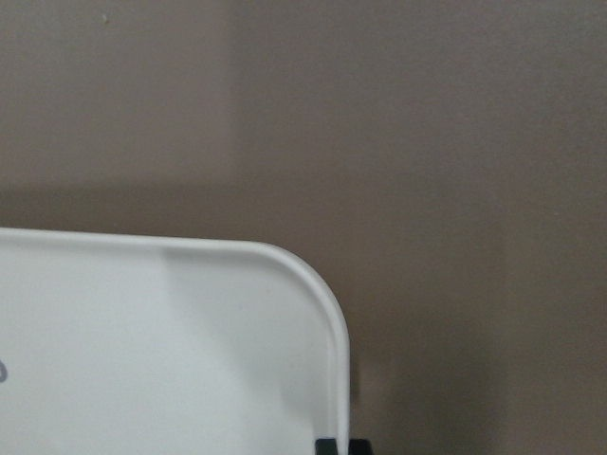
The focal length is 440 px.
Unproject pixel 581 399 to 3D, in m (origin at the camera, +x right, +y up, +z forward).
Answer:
(0.097, -0.061, 0.152)

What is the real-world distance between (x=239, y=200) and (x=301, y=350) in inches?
2.65

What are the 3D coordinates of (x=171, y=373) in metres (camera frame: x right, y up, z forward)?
(-0.056, -0.063, 0.185)

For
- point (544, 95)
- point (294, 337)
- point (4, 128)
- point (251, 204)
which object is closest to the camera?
point (544, 95)

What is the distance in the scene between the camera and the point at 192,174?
0.635 ft

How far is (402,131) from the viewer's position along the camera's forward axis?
16.1 centimetres

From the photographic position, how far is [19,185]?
229mm

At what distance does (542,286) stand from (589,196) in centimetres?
3.4

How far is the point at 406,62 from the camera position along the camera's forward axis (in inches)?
6.21

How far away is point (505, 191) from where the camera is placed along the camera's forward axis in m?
0.15

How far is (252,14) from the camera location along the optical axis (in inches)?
6.88

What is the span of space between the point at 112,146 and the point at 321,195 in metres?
0.10

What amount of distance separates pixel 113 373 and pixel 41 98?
13.9 centimetres

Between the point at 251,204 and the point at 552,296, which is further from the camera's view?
the point at 251,204

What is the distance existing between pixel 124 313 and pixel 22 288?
0.05m

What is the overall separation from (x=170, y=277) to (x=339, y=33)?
4.62 inches

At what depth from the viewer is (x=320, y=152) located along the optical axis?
17.3 centimetres

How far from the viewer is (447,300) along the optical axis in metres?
0.16

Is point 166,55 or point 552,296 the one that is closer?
point 552,296

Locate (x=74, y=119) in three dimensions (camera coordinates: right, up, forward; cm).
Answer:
(-11.1, 5.1, 21.2)

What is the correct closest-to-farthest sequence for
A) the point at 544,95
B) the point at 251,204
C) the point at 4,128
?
the point at 544,95
the point at 251,204
the point at 4,128

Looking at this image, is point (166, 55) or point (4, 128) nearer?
point (166, 55)

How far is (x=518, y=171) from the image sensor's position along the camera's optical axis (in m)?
0.15
